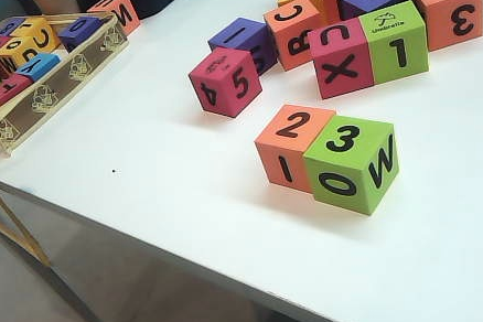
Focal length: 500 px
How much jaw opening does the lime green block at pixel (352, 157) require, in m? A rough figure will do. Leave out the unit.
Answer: 0.07
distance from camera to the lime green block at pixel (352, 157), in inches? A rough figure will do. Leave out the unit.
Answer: 14
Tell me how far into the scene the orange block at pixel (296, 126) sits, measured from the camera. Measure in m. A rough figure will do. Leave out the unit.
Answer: 0.41
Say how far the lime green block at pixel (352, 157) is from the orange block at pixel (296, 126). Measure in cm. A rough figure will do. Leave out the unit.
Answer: 6
